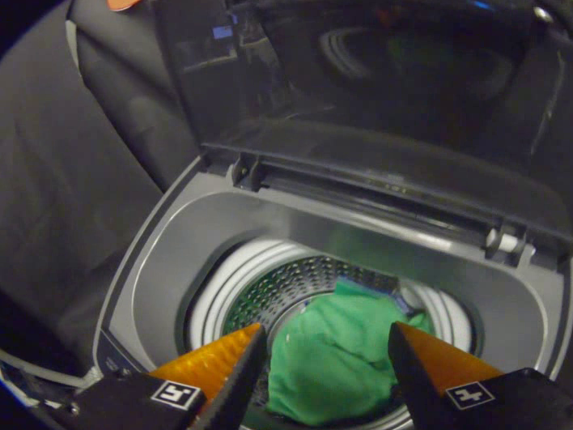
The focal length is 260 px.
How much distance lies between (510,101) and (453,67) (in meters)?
0.045

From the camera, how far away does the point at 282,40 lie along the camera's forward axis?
0.137 m

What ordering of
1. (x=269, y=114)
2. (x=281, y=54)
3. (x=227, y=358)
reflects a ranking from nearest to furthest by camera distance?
(x=227, y=358) < (x=281, y=54) < (x=269, y=114)

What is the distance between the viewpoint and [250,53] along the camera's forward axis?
0.510 feet

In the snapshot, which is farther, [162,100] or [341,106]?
[162,100]

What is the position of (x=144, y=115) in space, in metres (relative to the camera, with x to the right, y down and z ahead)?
(-0.500, -0.386, 0.725)

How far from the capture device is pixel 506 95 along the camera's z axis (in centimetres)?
9.9

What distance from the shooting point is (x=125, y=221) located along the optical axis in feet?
3.025

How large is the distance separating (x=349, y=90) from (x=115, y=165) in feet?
3.070

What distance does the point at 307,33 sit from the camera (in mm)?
125

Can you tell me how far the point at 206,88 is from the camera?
0.201 metres

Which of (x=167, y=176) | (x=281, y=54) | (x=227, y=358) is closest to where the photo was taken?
(x=227, y=358)

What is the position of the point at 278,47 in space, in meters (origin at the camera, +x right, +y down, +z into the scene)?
(-0.012, -0.132, 0.143)

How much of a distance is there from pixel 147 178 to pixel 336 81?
98.3 centimetres

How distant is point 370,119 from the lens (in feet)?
0.563

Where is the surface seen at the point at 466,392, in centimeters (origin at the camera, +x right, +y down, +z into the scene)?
(5.6, 6.8, 4.9)

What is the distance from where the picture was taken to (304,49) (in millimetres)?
138

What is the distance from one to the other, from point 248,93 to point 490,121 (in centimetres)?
18.4

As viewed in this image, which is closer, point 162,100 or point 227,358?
point 227,358

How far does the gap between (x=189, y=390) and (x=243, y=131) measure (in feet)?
0.753

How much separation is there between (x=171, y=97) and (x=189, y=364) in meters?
0.815

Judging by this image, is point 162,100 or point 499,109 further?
point 162,100

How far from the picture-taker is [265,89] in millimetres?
182
